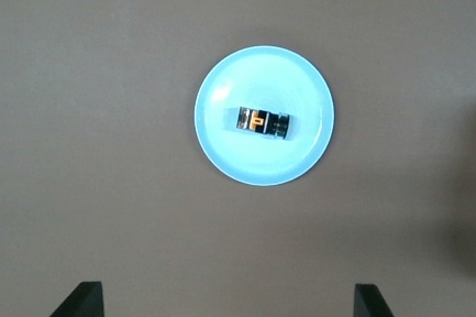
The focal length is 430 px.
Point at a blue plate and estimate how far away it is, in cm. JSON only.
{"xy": [272, 79], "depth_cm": 57.8}
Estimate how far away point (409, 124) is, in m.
0.582
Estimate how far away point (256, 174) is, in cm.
58.0
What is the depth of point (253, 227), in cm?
59.4
